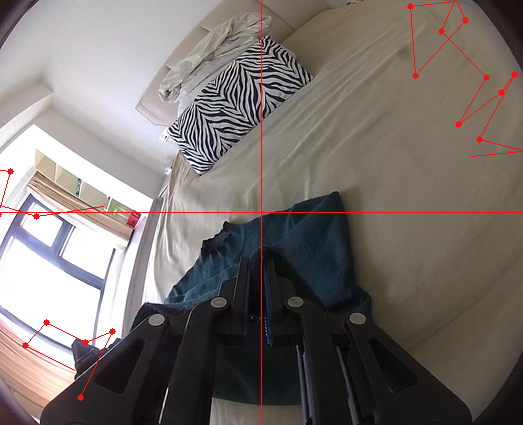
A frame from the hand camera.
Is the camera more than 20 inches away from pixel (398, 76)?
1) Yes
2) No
2) No
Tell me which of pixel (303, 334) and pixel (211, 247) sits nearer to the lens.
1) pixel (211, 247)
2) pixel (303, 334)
2) pixel (303, 334)
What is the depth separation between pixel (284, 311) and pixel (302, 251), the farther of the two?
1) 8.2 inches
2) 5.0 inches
1) 8.2 inches
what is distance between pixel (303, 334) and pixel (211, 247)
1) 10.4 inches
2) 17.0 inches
2) 17.0 inches
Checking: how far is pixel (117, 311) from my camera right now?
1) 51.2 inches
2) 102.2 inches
1) 51.2 inches
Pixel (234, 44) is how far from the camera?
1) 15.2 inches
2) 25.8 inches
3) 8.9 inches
2) 25.8 inches
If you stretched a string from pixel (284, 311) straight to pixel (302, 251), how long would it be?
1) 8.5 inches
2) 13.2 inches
1) 8.5 inches
